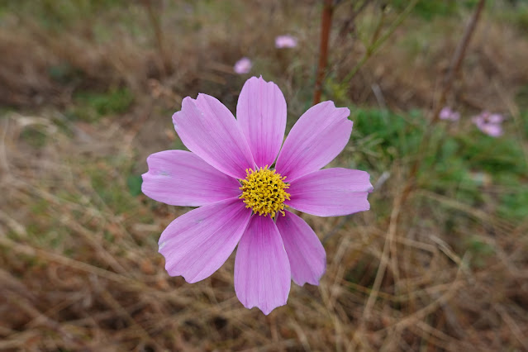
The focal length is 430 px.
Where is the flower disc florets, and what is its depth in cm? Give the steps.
Position in the image: (264, 191)
Endpoints: (245, 170), (283, 215)
Apparent span = √((283 - 245)² + (215 - 170)²) = 59 px
Physical span ≈ 1.8 cm
Distance from the camera = focal length · physical span / apparent span = 430 · 1.8 / 59 = 13.1 cm
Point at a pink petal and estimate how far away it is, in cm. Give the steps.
Position in the image: (262, 267)
Endpoints: (259, 216), (265, 314)
Apparent span = √((265 - 259)² + (314 - 216)²) = 98 px
Physical span ≈ 2.8 cm
Distance from the camera = focal length · physical span / apparent span = 430 · 2.8 / 98 = 12.3 cm
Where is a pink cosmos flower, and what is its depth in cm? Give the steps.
Position in the image: (253, 191)
Endpoints: (195, 282), (284, 100)
Apparent span = √((284 - 195)² + (282 - 100)²) = 203 px
Physical span ≈ 5.9 cm
Distance from the camera = focal length · physical span / apparent span = 430 · 5.9 / 203 = 12.5 cm
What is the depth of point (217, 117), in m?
0.123
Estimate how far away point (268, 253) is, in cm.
12.4
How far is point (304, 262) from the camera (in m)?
0.126
